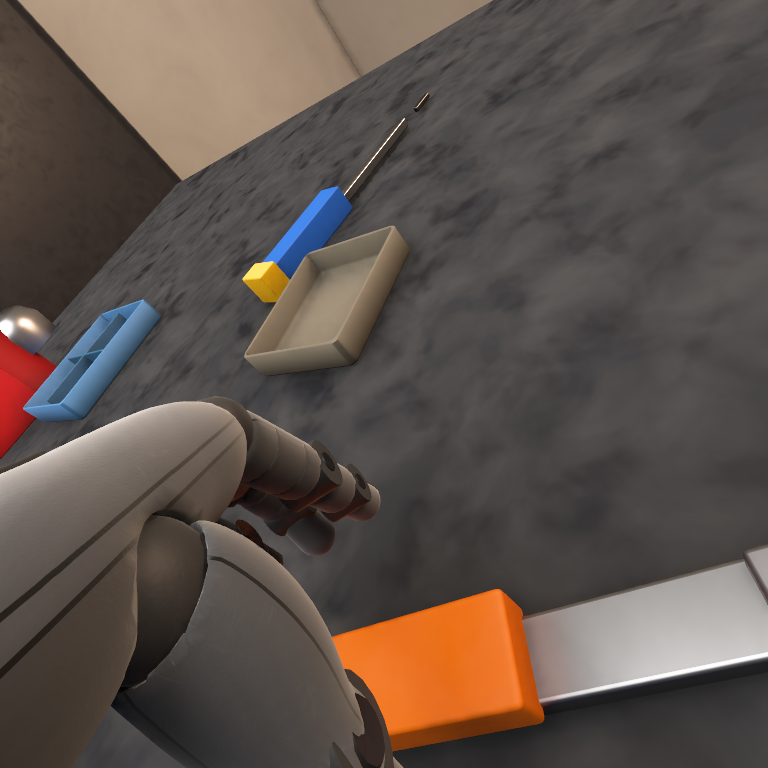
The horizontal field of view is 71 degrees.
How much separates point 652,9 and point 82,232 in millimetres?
1282

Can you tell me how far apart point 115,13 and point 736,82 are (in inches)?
79.57

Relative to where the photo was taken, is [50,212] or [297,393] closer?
[297,393]

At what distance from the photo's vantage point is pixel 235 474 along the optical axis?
113 millimetres

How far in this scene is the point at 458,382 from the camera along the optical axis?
29.3 cm

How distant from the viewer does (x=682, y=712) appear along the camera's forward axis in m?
0.154

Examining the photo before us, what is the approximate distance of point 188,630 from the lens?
0.248ft

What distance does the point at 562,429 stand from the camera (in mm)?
237

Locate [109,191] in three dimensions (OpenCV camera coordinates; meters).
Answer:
(-0.696, -0.488, 1.357)

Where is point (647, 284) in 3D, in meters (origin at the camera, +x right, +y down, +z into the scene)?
(0.129, -0.049, 0.262)

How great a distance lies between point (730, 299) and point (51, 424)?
693 mm

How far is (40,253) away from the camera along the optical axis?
1225 millimetres

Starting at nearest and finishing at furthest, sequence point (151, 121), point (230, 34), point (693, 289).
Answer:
1. point (693, 289)
2. point (151, 121)
3. point (230, 34)

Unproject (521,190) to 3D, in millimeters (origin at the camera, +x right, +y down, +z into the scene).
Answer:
(98, -139, 383)

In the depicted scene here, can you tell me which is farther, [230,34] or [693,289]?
[230,34]

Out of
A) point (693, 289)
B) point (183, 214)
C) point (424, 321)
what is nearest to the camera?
point (693, 289)

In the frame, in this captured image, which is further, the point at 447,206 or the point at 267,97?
the point at 267,97

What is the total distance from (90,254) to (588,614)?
4.713 feet

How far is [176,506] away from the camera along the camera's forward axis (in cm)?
8.9

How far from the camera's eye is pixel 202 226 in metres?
0.853

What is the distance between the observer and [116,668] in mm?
65

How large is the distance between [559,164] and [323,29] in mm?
2601

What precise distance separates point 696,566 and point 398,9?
108.74 inches
